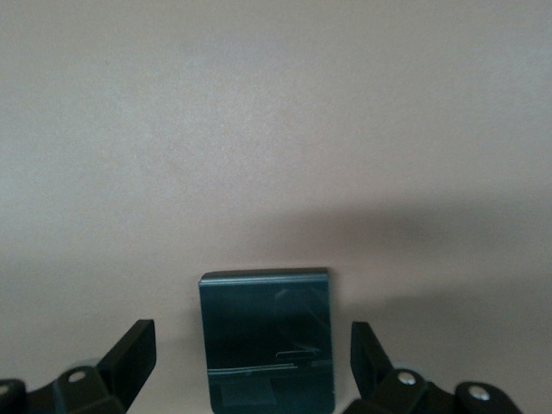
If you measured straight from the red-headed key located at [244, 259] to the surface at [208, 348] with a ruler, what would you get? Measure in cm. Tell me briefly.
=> I'd need a view that shows the red-headed key, and this one doesn't.
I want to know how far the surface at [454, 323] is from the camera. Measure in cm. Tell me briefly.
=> Close to 19.0 centimetres.
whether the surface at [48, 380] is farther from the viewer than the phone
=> Yes.
